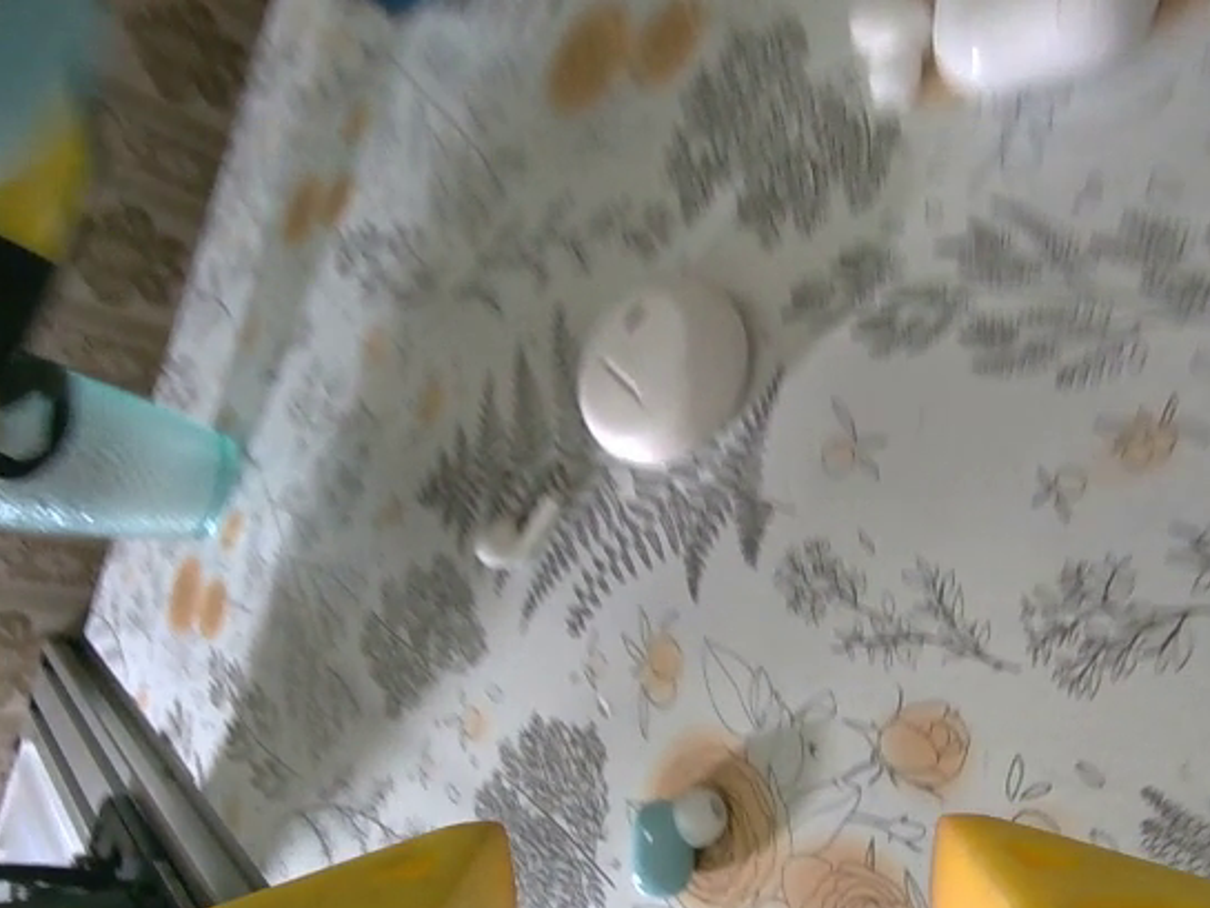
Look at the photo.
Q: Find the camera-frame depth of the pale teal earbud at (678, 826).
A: 0.192 m
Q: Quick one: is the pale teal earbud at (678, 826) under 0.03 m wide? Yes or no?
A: yes
